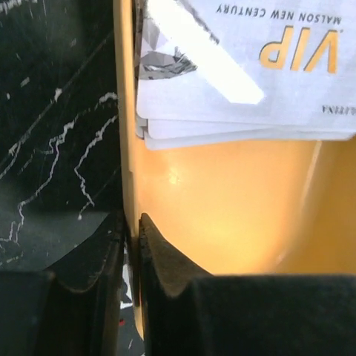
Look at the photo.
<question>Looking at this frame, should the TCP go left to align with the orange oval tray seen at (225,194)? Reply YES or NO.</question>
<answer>NO</answer>
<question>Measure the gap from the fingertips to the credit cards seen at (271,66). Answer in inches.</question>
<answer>Distance from the fingertips to the credit cards seen at (271,66): 3.4 inches.</answer>
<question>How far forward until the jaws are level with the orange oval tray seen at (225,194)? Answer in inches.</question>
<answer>Along the tool axis, the orange oval tray seen at (225,194) sits beyond the tool tip by 0.5 inches.</answer>
